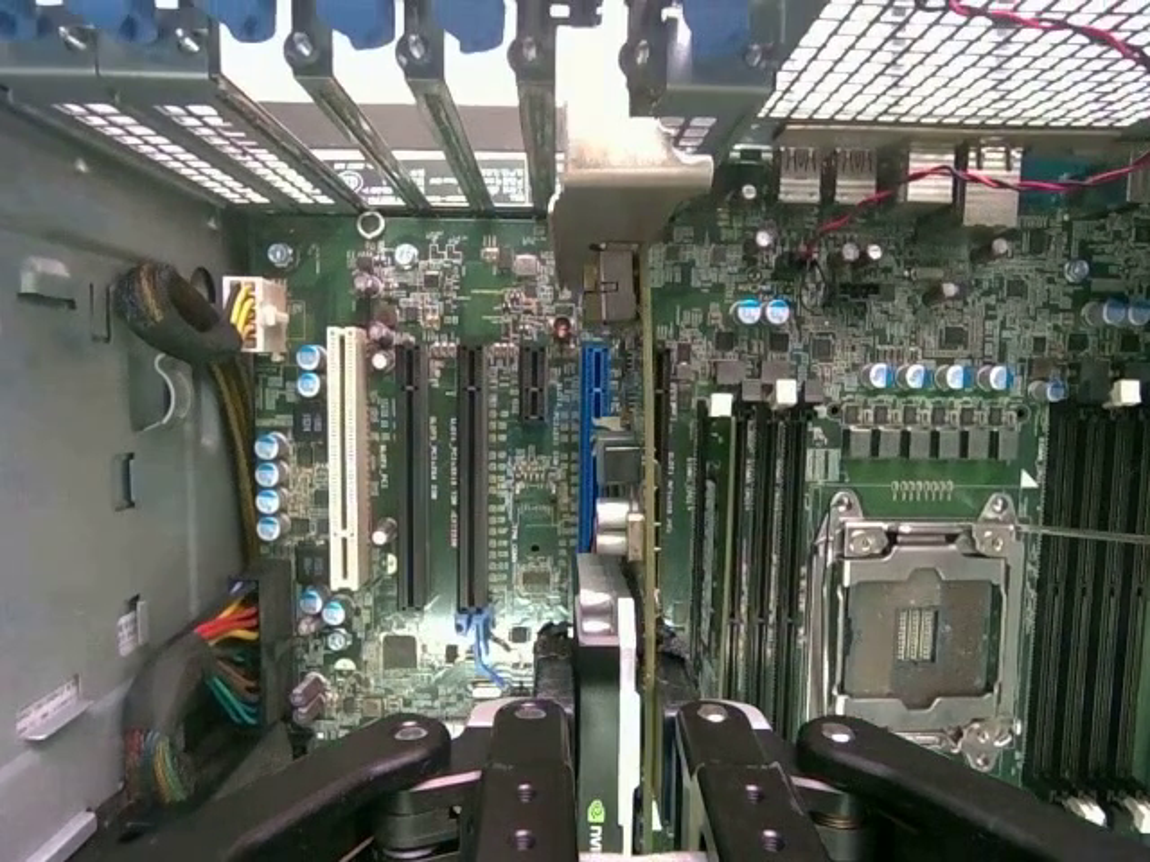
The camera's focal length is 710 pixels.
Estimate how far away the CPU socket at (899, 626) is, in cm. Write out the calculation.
Real size ≈ 7.5 cm
Edge pixels: (812, 626), (1018, 628)
Apparent size = √((1018 − 812)² + (628 − 626)²) = 206 px
Distance = focal length × real size / apparent size = 710 × 7.5 / 206 = 25.8 cm
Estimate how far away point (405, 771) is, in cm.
9.1
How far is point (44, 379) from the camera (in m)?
0.15
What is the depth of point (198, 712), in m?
0.20
